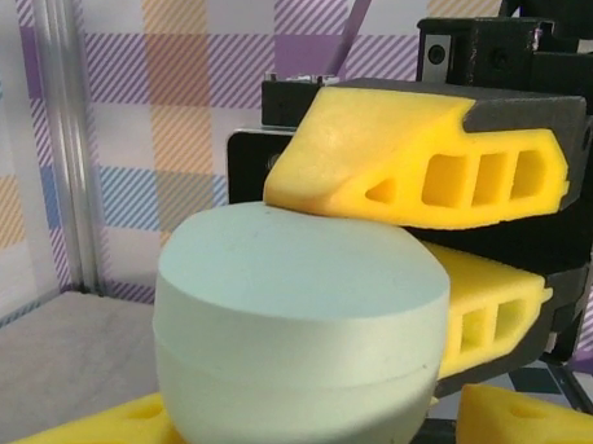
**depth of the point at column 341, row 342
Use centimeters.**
Approx. 6.0 centimeters.

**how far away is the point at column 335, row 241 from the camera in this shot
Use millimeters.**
Approx. 79 millimeters.

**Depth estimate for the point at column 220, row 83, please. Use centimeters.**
Approx. 64.1 centimeters.

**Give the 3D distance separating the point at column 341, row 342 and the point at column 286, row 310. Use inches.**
Approx. 0.3 inches.

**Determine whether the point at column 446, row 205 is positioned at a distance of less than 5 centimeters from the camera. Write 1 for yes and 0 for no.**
0

